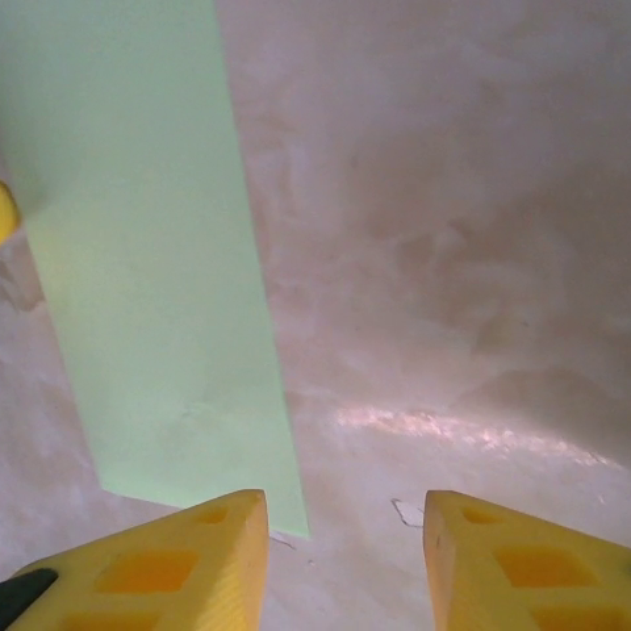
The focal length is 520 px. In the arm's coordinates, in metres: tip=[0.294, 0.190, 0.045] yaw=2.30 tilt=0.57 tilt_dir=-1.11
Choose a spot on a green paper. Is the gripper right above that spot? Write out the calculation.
Green paper: at (108, 91)
Spot straight below the gripper: (423, 432)
Offset right in the picture: about -0.095 m
Offset up in the picture: about 0.080 m
Picture right, in the arm's axes = (cos(yaw), sin(yaw)) = (cos(2.30), sin(2.30)) = (-0.666, 0.746)
Picture up, in the arm's axes = (-sin(yaw), cos(yaw)) = (-0.746, -0.666)
Move = offset right * picture right + offset up * picture up = -0.095 * (-0.666, 0.746) + 0.080 * (-0.746, -0.666) = (0.004, -0.124) m
Goal = tip + move = (0.294, 0.190) + (0.004, -0.124) = (0.298, 0.066) m
Distance to move = sqrt(0.004^2 + (-0.124)^2) = 0.124 m
Lined up (within 0.02 m)? 0.124 >= 0.02, so no
